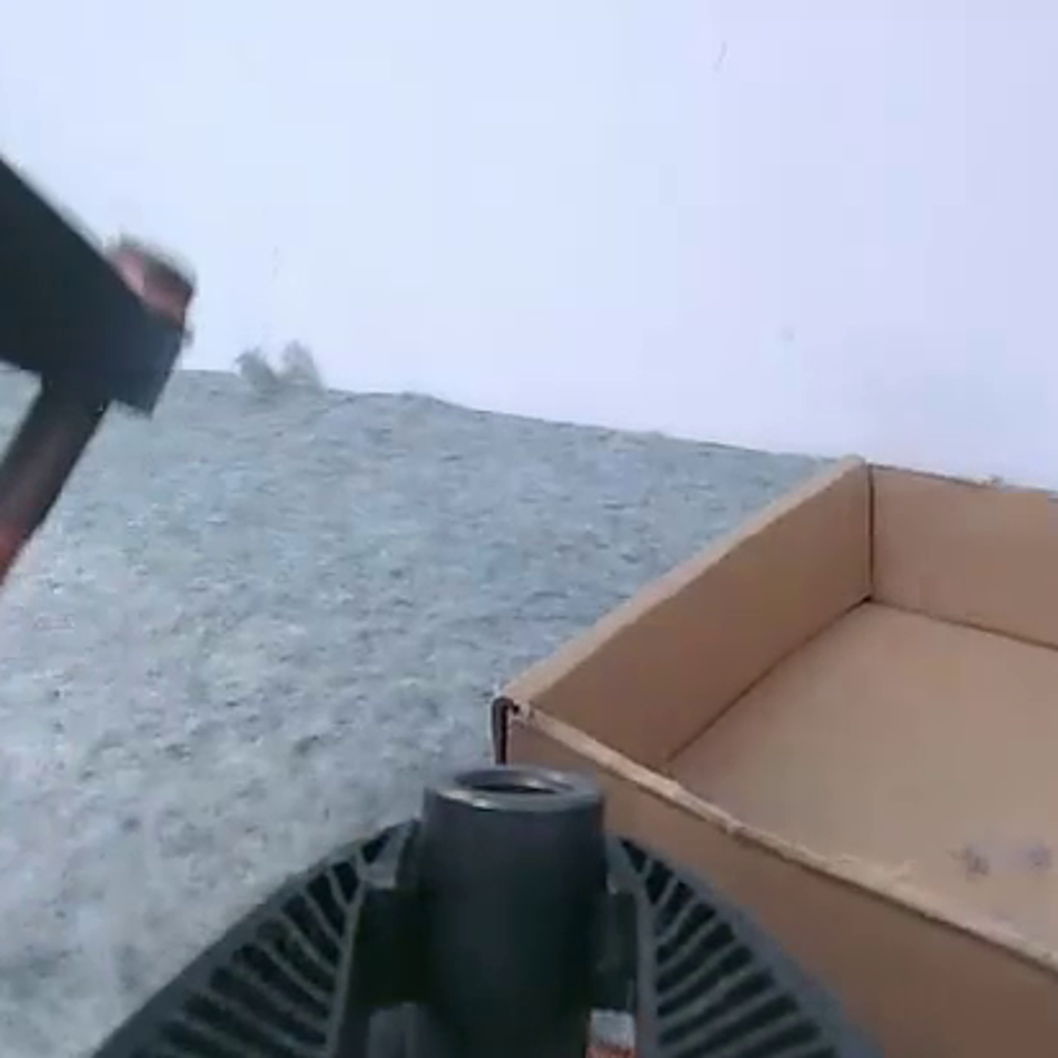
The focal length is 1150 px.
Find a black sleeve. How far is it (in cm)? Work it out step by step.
Position in the image: (504, 974)
Endpoints: (420, 956), (594, 971)
Size in the image = sqrt((594 - 420)^2 + (971 - 956)^2) = 175 px
Actual size ≈ 1.8 cm
Distance = focal length * actual size / size in the image = 1150 * 1.8 / 175 = 11.8 cm
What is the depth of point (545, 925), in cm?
11.6
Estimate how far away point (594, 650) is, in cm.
23.7
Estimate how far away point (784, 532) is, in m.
0.299
